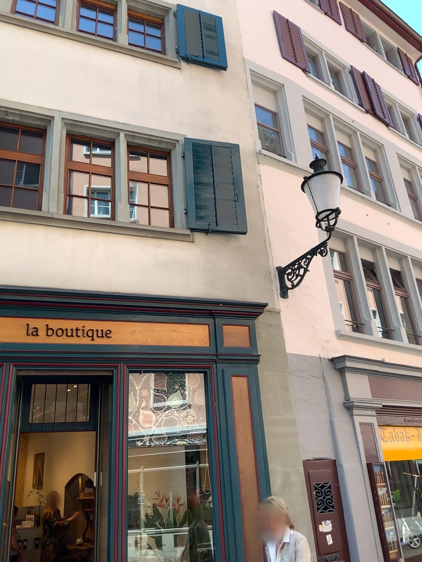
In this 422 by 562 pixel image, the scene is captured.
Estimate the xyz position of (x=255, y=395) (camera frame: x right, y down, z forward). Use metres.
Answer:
(0.46, 1.22, 4.97)

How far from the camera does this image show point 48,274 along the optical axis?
15.5 feet

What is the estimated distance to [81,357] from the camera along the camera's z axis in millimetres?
4539

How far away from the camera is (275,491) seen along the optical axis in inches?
189

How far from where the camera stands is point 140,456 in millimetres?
4617

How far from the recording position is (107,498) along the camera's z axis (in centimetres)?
422

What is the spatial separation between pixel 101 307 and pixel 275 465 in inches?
95.8

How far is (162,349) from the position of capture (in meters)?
4.85

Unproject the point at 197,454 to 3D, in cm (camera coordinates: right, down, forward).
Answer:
(-14, 178, 478)

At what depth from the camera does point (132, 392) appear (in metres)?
4.66

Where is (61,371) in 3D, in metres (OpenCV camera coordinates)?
(-1.43, 0.87, 4.48)

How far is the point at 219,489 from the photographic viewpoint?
453cm

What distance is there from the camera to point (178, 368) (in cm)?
490

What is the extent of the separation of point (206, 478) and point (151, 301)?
1870 millimetres
